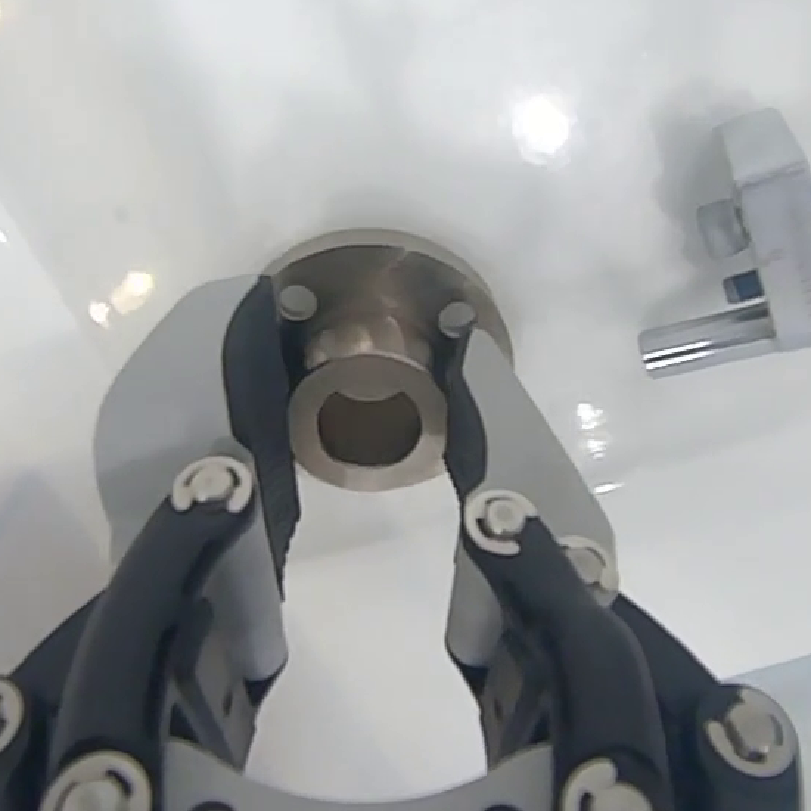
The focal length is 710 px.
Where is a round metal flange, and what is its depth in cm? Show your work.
Position in the image: (370, 304)
Endpoints: (379, 230), (412, 483)
Span in the image = √((412 - 379)² + (483 - 230)²) = 255 px
True span ≈ 4.8 cm
Distance from the camera = focal length × true span / span in the image = 710 × 4.8 / 255 = 13.4 cm
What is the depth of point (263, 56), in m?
0.120
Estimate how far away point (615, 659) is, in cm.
7.4
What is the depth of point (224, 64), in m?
0.121
